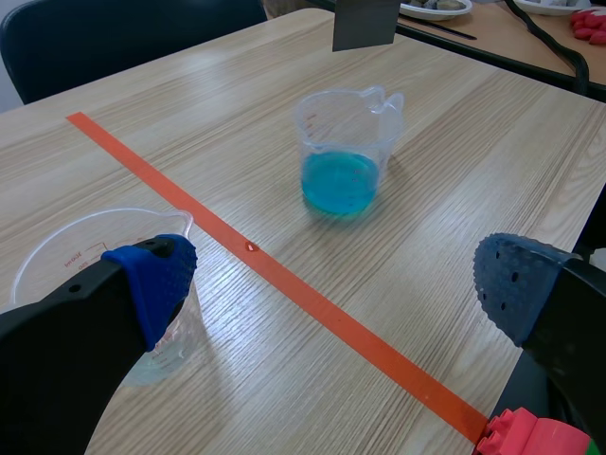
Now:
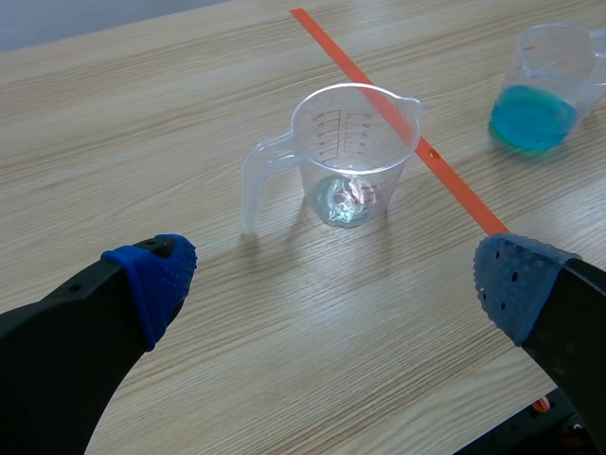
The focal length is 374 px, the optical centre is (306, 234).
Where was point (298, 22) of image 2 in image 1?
[77, 128]
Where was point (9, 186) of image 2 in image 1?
out of view
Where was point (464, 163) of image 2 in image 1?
[286, 248]
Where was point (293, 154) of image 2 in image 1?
hidden
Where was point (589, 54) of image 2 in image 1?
[367, 112]
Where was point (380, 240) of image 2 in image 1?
[204, 381]
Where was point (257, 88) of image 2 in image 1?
[24, 221]
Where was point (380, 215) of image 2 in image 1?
[198, 348]
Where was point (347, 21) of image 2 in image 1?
[135, 117]
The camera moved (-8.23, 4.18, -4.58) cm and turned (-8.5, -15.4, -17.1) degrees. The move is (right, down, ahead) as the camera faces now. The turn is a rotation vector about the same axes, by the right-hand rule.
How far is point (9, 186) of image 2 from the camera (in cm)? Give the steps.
Match in image 1: out of view, so can't triangulate
Depth by eye ≈ 34.8 cm
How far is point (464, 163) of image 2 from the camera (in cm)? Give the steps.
Match in image 1: (286, 248)
Lens distortion: small
With the camera's turn undone = (286, 248) rotated by (8.5, 15.4, 17.1) degrees = (392, 201)
Disparity in x = 392 - 464 = -72 px
Pixels from centre = 392 - 306 = 86 px
Depth = (focal length * move right - pixels from centre * move ahead) / disparity = (374 * (-8.23) - 86 * (-4.58)) / (-72) = (-3078.02 - (-393.88)) / (-72) = -2684.14 / (-72) = 37.3 cm
